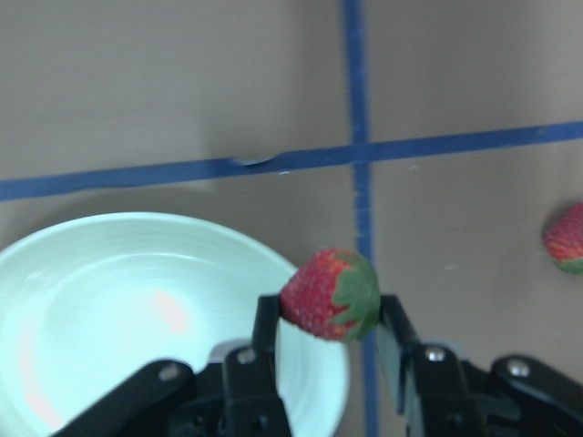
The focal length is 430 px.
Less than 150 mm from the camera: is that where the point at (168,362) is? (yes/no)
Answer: yes
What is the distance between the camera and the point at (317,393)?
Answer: 245 mm
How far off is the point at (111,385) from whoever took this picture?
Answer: 233 mm
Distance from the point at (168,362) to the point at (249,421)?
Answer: 35 mm
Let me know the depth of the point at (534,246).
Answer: 254 mm
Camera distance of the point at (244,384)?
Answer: 98 mm
